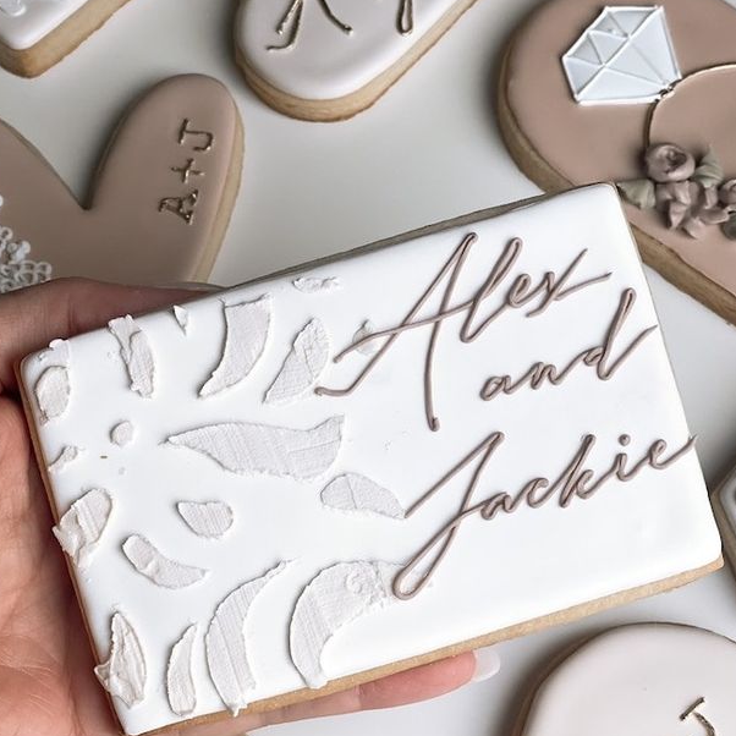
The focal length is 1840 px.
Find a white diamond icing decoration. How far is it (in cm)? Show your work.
Location: (622, 58)
Edges: (569, 86), (668, 33)
Size in the image = sqrt((668 - 569)^2 + (86 - 33)^2) = 112 px
True size: about 2.2 cm
Distance from the camera = focal length * true size / size in the image = 1840 * 2.2 / 112 = 36.1 cm
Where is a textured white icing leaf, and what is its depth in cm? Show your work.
Location: (268, 448)
Edges: (169, 440), (339, 450)
Size in the image = sqrt((339 - 169)^2 + (450 - 440)^2) = 170 px
True size: about 2.7 cm
Distance from the camera = focal length * true size / size in the image = 1840 * 2.7 / 170 = 29.2 cm
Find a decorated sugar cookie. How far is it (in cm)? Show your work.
Location: (369, 460)
Edges: (66, 553), (668, 372)
Size in the image = sqrt((668 - 66)^2 + (553 - 372)^2) = 629 px
True size: about 9.9 cm
Distance from the camera = focal length * true size / size in the image = 1840 * 9.9 / 629 = 29.0 cm
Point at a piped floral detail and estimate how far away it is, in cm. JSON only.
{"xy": [696, 193], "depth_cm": 34.7}
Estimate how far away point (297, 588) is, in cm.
28.8
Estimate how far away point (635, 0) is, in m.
0.362
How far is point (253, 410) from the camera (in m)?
0.292
